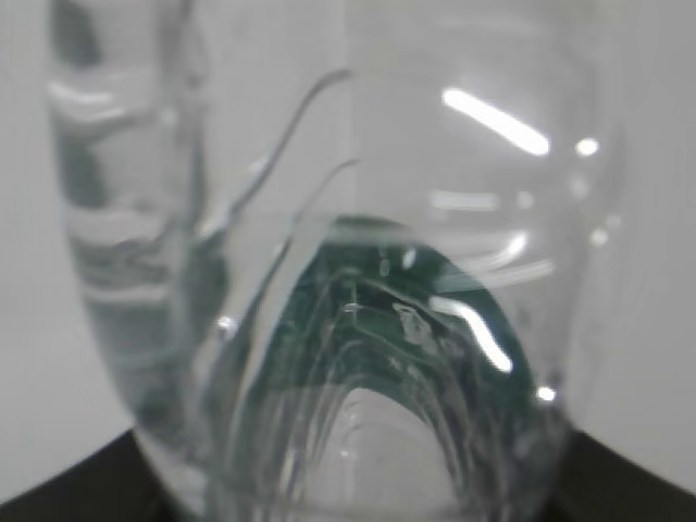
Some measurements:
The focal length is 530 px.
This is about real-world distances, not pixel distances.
From the point at (3, 433) to the point at (648, 41) it is 40 cm.
In camera coordinates, the point at (655, 38) has a depth of 31 cm.
From the viewpoint of this photo, the point at (651, 60) is 31 cm away.
The distance between the lens and the point at (3, 433) is 26 cm.
From the viewpoint of this photo, the point at (648, 41) is 31 cm away.
